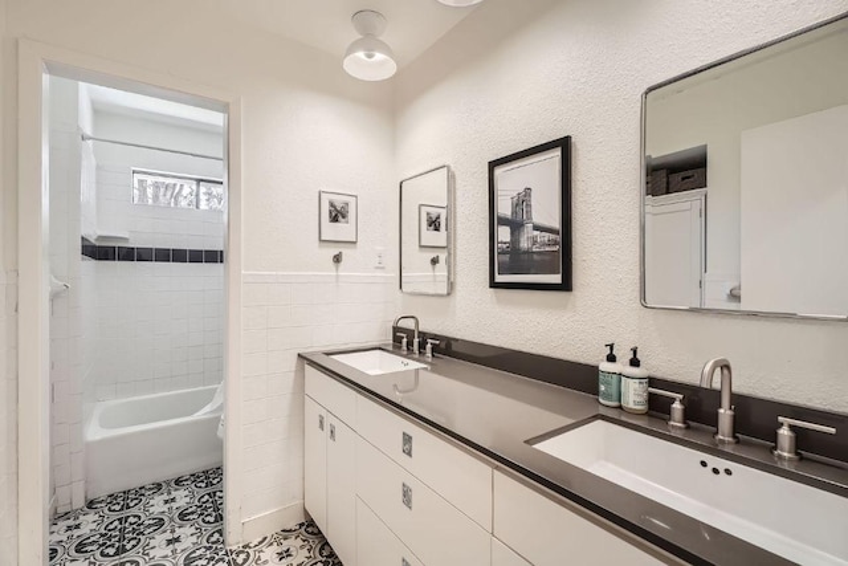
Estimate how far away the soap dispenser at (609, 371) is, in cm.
123.2
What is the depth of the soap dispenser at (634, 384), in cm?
116.9
